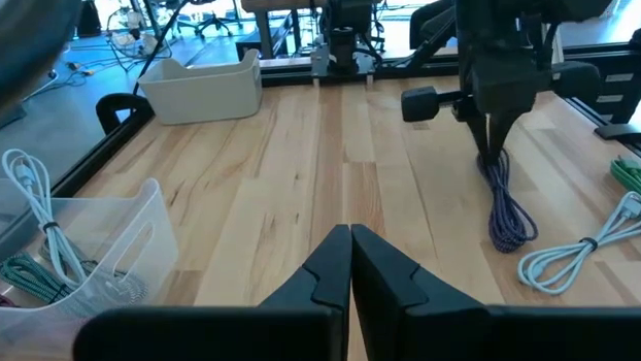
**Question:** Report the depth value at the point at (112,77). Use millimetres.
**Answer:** 3461 mm

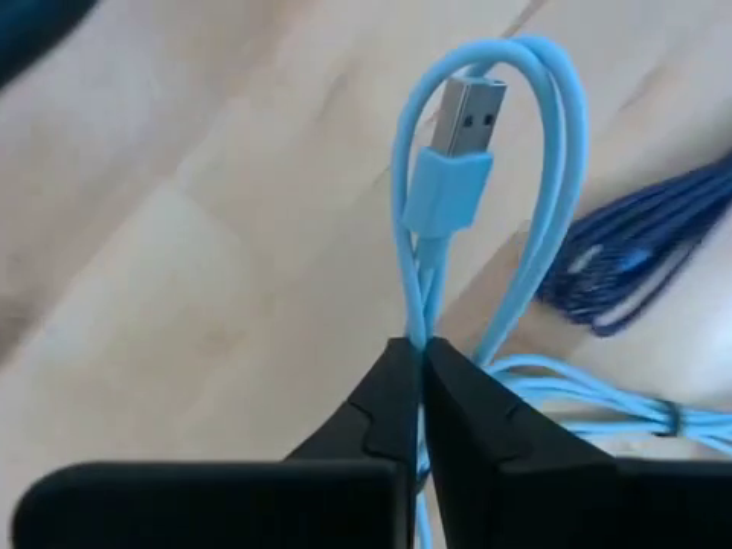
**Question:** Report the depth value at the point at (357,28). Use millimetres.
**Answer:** 137 mm

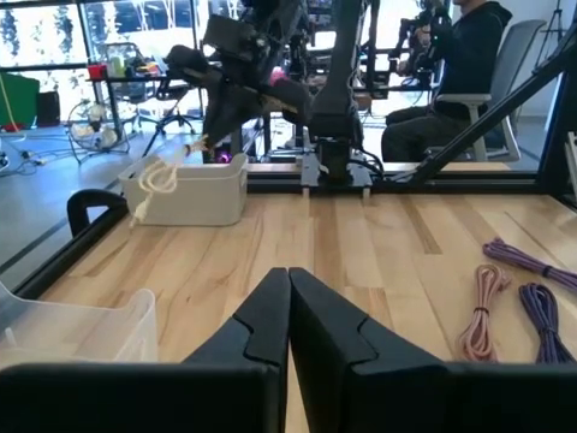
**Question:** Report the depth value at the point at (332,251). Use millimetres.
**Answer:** 538 mm

